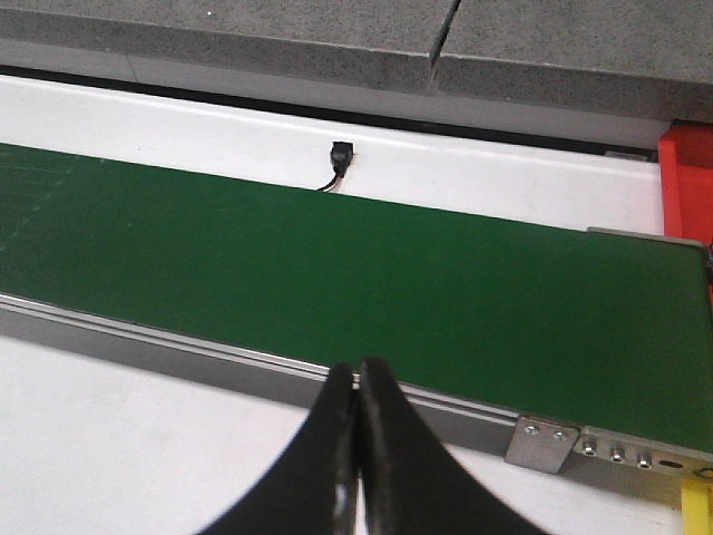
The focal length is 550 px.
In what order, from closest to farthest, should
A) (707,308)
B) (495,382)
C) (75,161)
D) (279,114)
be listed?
(495,382)
(707,308)
(75,161)
(279,114)

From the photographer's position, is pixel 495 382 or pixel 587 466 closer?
pixel 495 382

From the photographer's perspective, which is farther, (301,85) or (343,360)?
(301,85)

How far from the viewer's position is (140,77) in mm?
657

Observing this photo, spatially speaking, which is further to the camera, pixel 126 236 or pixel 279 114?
pixel 279 114

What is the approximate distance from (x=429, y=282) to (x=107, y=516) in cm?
26.0

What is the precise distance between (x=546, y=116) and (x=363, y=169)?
0.603 feet

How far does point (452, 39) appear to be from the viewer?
51.8 centimetres

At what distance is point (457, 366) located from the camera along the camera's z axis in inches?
13.14

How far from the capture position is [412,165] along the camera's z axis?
554mm

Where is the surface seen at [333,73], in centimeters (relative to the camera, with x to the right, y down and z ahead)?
(-2.0, -18.2, 55.1)

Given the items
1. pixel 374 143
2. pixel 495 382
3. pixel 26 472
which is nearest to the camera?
pixel 495 382

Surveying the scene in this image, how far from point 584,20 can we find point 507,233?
268mm

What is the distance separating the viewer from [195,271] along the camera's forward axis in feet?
1.30

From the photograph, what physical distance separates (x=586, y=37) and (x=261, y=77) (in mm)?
327

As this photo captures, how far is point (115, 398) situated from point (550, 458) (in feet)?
1.01

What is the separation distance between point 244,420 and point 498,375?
0.18 meters

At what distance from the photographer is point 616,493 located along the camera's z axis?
0.35 m

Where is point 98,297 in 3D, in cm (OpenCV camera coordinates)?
(-17.9, 3.0, 38.8)

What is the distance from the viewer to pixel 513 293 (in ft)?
1.20

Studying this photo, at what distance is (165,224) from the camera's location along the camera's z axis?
42.9 centimetres

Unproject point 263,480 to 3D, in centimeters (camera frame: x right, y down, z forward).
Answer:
(-1.2, 3.0, 7.3)

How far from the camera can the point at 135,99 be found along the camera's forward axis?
661mm
